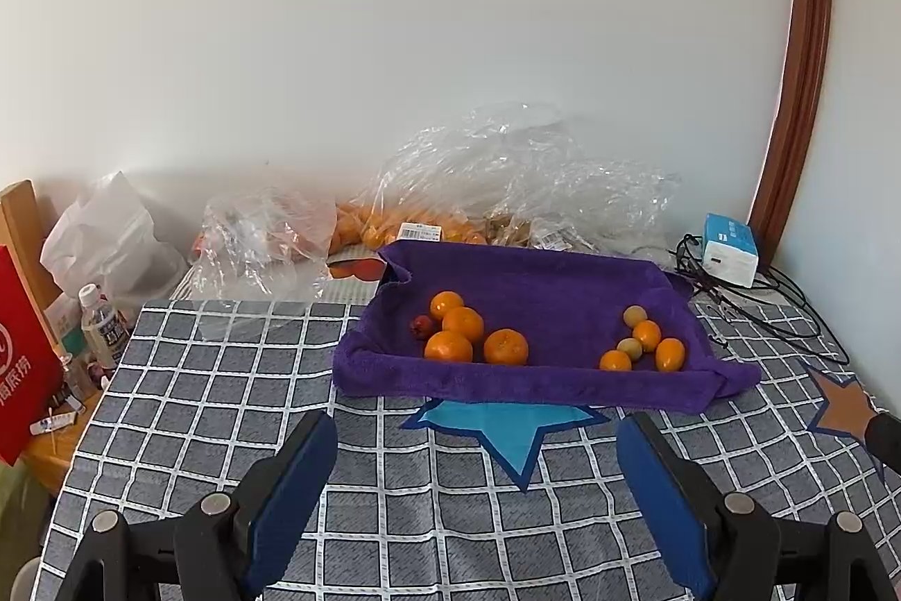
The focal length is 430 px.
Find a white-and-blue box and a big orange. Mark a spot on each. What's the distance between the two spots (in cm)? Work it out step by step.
White-and-blue box: at (728, 242), depth ≈ 56.0 cm
Big orange: at (462, 320), depth ≈ 39.7 cm
Gap in the image plane ≈ 40.6 cm
Depth gap = 56.0 − 39.7 = 16.3 cm
Straight-line distance = √(gap in the image plane² + depth gap²) = √(40.6² + 16.3²) = 43.7 cm
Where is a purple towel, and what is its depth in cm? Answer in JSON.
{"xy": [567, 301], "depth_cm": 48.5}
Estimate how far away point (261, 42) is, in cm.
46.5
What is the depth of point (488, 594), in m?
0.220
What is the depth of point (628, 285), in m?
0.516
